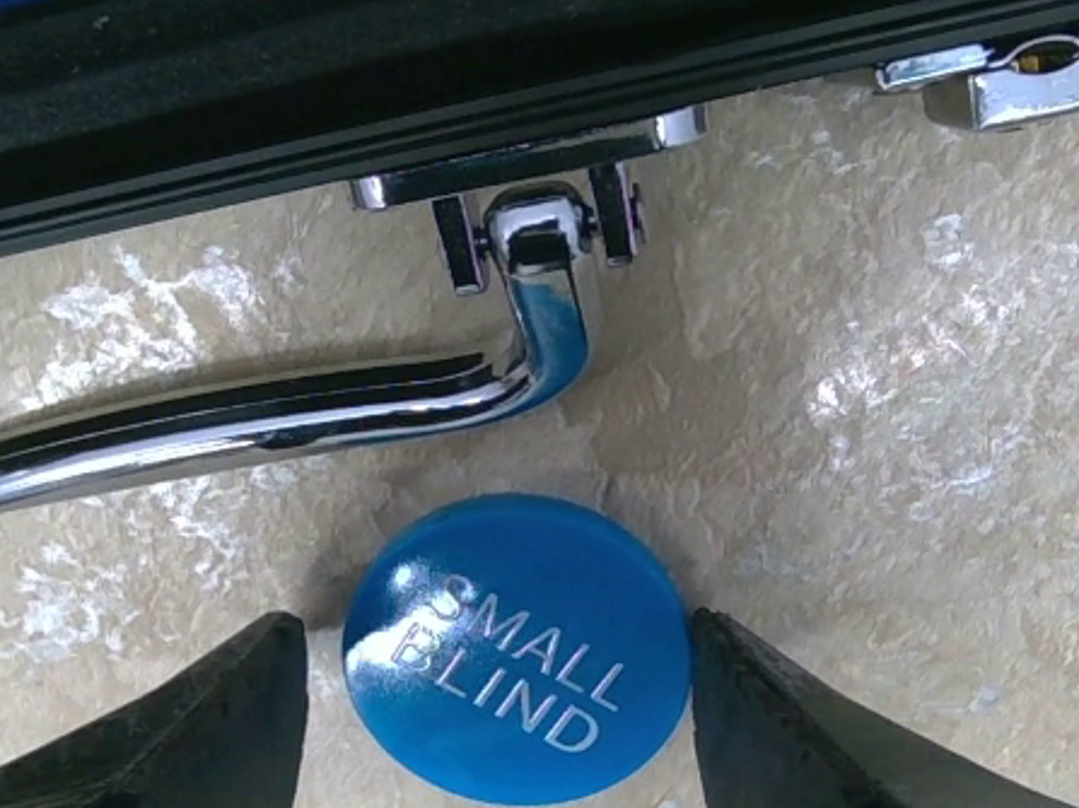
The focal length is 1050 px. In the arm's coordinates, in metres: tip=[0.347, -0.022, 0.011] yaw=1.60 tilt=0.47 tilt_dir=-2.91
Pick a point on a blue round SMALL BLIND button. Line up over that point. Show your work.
Blue round SMALL BLIND button: pixel (517, 642)
Spot straight below the gripper: (498, 648)
Error right in the picture ≈ 0.003 m
Error up in the picture ≈ 0.003 m
Picture right, in the arm's axes = (cos(yaw), sin(yaw)) = (cos(1.60), sin(1.60)) = (-0.029, 1.000)
Picture up, in the arm's axes = (-sin(yaw), cos(yaw)) = (-1.000, -0.029)
Move = error right * picture right + error up * picture up = 0.003 * (-0.029, 1.000) + 0.003 * (-1.000, -0.029) = (-0.003, 0.003) m
New position = tip + move = (0.347, -0.022) + (-0.003, 0.003) = (0.344, -0.019) m
Length of the move = sqrt((-0.003)^2 + 0.003^2) = 0.004 m
Lined up already (within 0.02 m)? 0.004 < 0.02, so yes
